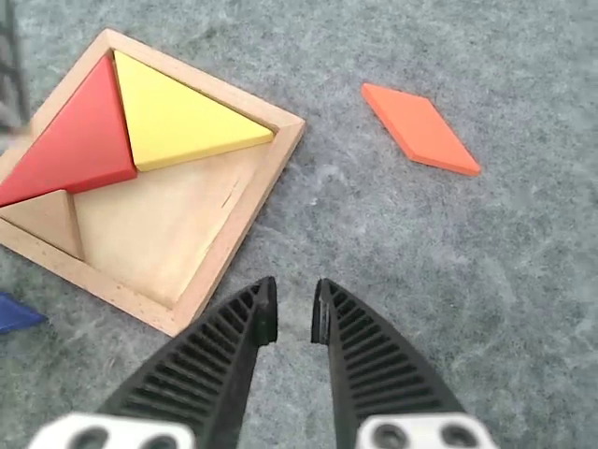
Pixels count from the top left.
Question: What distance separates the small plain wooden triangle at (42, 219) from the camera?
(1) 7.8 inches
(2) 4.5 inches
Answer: (1) 7.8 inches

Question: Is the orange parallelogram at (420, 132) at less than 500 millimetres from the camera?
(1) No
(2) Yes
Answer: (2) Yes

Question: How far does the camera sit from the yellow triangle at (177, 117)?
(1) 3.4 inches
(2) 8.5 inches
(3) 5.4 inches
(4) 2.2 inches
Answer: (2) 8.5 inches

